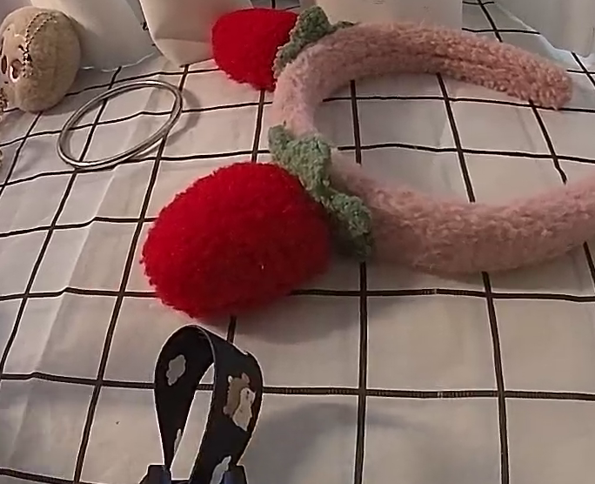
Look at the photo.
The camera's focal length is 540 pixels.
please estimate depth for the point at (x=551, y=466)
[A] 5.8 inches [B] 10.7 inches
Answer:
A
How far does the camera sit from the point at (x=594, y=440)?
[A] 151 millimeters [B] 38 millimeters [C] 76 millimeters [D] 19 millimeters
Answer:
A
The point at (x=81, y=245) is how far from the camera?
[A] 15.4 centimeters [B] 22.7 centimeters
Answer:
B
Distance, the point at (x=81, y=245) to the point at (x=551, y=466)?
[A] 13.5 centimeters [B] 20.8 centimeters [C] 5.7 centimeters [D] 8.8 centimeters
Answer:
B
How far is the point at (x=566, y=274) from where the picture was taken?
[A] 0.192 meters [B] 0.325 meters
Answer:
A
